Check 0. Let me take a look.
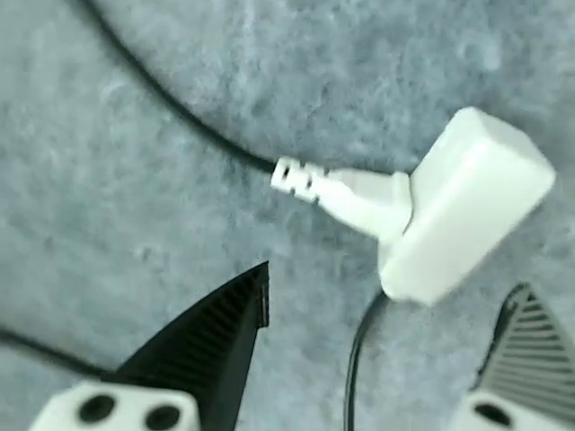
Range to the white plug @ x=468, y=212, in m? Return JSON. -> {"result_m": 0.095}
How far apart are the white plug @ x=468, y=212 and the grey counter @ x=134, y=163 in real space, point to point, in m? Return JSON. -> {"result_m": 0.092}
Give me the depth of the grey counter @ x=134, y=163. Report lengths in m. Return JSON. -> {"result_m": 0.121}
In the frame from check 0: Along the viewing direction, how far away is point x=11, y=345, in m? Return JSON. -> {"result_m": 0.150}
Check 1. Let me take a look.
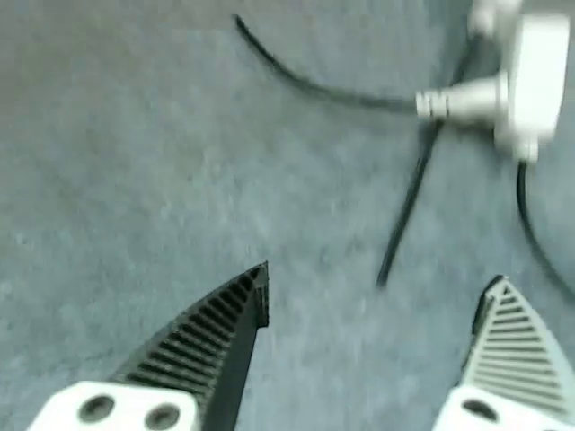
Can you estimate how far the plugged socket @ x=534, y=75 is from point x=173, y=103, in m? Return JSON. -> {"result_m": 0.185}
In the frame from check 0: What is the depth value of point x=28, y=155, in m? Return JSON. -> {"result_m": 0.120}
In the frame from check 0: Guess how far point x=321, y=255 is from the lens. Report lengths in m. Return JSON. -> {"result_m": 0.135}
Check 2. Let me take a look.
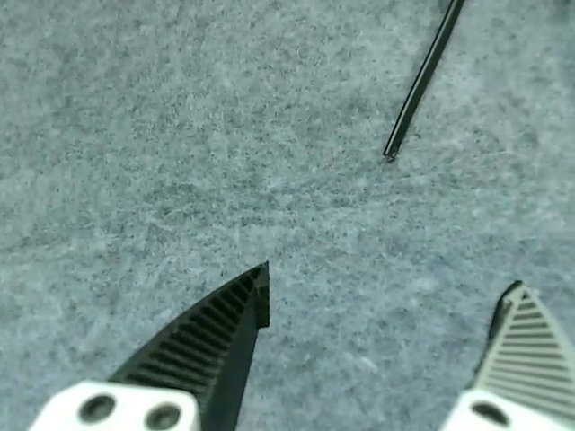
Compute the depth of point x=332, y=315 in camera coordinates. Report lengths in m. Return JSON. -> {"result_m": 0.133}
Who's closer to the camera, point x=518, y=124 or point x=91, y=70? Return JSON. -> {"result": "point x=518, y=124"}
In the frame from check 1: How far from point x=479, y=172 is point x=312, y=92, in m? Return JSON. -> {"result_m": 0.095}
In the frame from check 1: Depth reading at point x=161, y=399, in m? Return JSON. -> {"result_m": 0.073}
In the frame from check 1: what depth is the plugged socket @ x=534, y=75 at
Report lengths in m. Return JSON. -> {"result_m": 0.171}
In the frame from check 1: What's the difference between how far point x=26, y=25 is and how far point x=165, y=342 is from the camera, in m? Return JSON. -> {"result_m": 0.190}
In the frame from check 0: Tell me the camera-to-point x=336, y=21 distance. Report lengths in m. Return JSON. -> {"result_m": 0.105}
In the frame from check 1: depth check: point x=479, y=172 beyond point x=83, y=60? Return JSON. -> {"result": false}
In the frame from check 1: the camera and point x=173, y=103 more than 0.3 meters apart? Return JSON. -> {"result": false}
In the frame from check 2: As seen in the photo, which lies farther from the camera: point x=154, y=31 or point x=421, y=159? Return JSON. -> {"result": "point x=154, y=31"}
